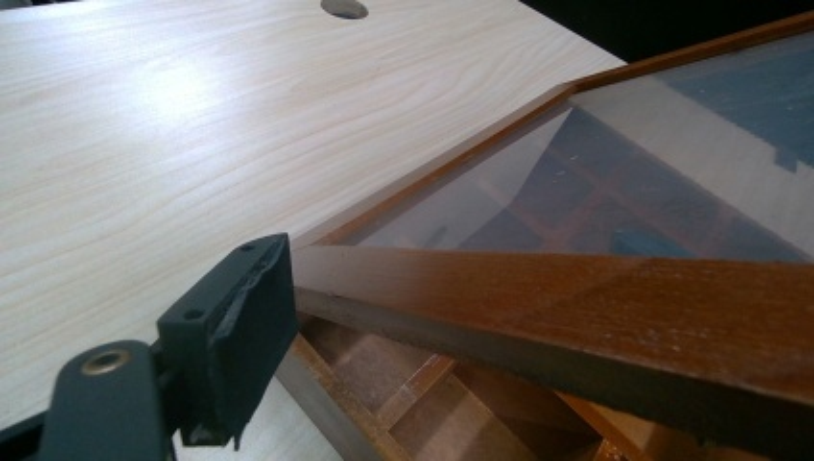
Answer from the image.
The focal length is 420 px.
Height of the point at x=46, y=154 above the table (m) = 0.00
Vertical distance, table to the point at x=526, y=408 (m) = 0.02
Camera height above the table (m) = 0.20
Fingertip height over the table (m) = 0.11
